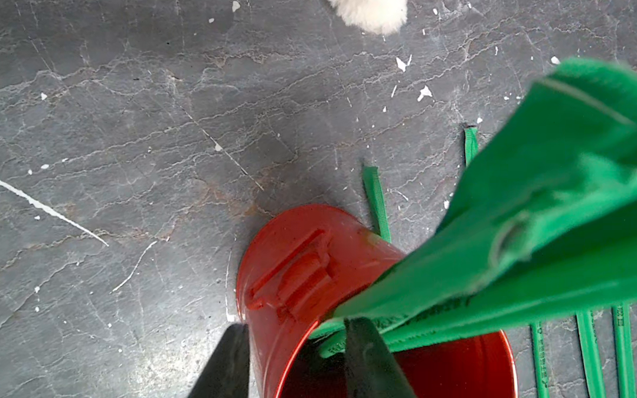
The camera depth at the surface at [557, 351] is 12.7 in.
Looking at the surface at [264, 311] and the surface at [625, 346], the one further back is the surface at [625, 346].
As far as I can tell, the surface at [6, 16] is 7.1 in from the camera.
